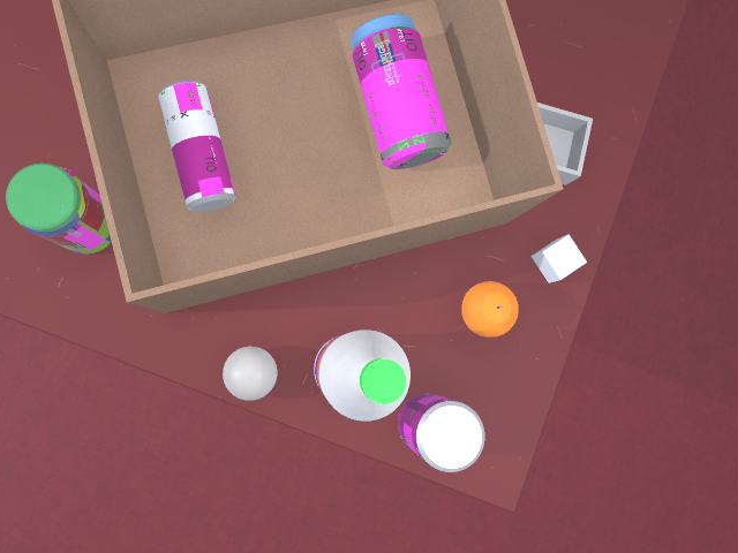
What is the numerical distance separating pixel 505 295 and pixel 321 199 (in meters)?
0.23

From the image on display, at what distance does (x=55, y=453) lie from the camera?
133.9cm

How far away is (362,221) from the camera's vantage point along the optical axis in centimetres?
75.8

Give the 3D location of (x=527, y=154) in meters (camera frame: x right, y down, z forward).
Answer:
(0.156, -0.120, 0.654)

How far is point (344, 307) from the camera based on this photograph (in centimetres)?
74.7

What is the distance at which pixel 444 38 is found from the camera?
31.23 inches

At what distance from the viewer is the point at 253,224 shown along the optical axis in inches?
29.26

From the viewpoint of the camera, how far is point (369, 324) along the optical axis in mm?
748

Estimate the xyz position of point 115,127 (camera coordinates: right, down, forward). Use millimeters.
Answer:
(-264, -156, 690)

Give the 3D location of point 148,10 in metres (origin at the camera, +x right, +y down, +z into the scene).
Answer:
(-0.224, -0.269, 0.671)

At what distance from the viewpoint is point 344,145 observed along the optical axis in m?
0.77

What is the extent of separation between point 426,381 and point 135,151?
1.361 ft

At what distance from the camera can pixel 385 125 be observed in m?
0.71

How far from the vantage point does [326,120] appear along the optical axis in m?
0.77

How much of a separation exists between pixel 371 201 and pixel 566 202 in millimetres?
234

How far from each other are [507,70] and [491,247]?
0.687ft

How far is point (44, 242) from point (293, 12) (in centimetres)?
37.7

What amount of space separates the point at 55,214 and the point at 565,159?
55.9cm
